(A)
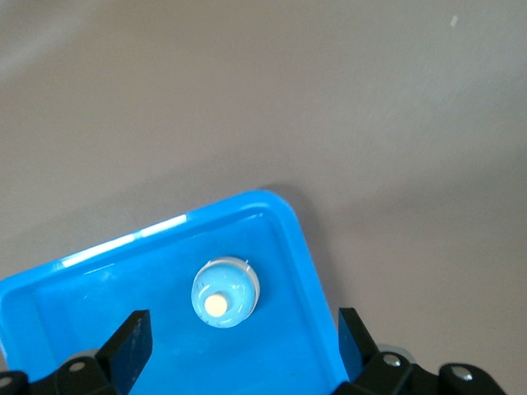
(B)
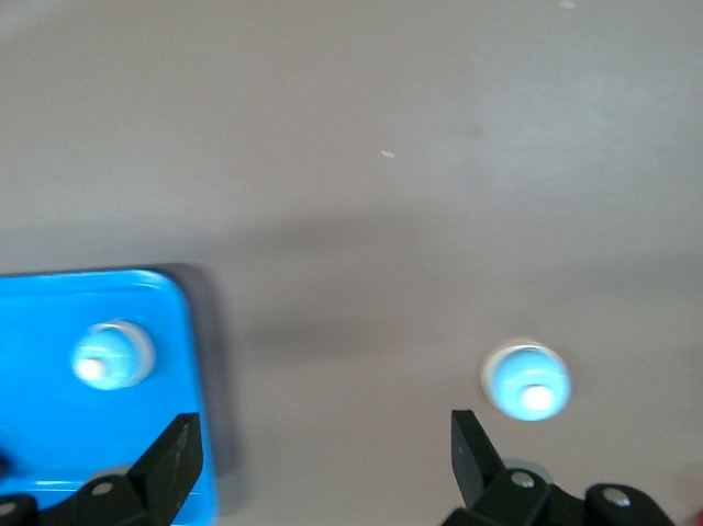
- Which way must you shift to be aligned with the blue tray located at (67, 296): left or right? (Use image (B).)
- Left.
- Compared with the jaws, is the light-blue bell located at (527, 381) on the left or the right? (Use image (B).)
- Right.
